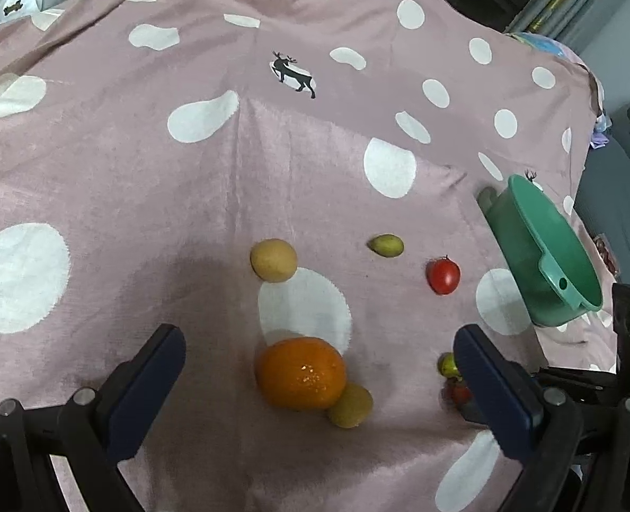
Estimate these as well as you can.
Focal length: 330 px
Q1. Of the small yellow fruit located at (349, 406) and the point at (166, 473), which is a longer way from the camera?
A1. I think the small yellow fruit located at (349, 406).

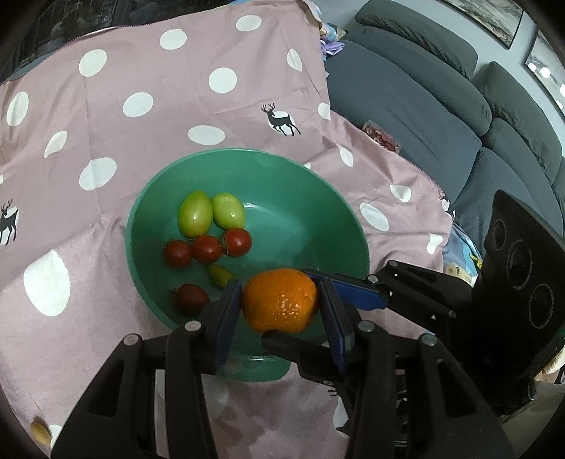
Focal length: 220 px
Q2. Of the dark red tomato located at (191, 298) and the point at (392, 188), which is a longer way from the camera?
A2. I think the point at (392, 188).

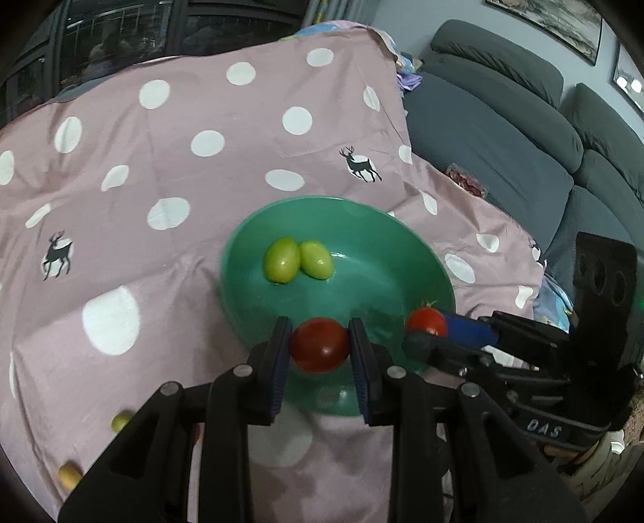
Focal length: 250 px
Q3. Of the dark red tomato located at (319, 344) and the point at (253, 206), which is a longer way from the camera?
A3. I think the point at (253, 206).

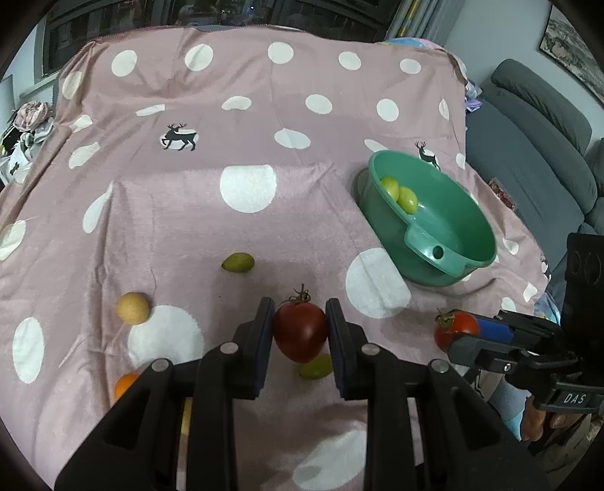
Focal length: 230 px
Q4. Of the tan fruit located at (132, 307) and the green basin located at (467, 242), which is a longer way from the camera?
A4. I think the green basin.

